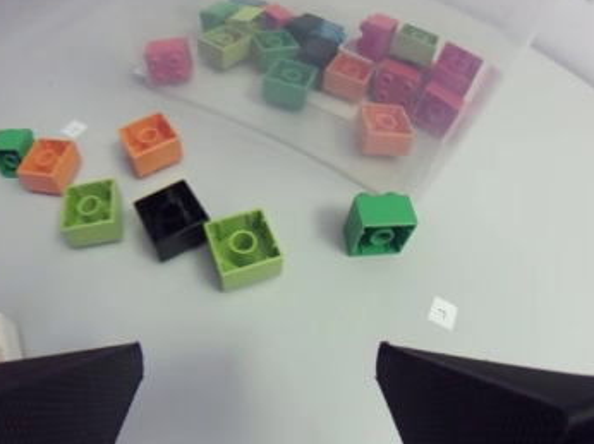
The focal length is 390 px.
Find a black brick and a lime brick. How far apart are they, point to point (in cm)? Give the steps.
Black brick: at (172, 215), depth ≈ 20.6 cm
Lime brick: at (242, 247), depth ≈ 20.2 cm
Offset across the image ≈ 4.2 cm
Depth offset = 20.6 − 20.2 = 0.4 cm
Straight-line distance = √(offset across the image² + depth offset²) = √(4.2² + 0.4²) = 4.2 cm
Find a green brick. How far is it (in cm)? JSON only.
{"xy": [381, 222], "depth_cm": 19.0}
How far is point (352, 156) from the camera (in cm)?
22.3
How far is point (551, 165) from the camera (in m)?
0.267
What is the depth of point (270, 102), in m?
0.227
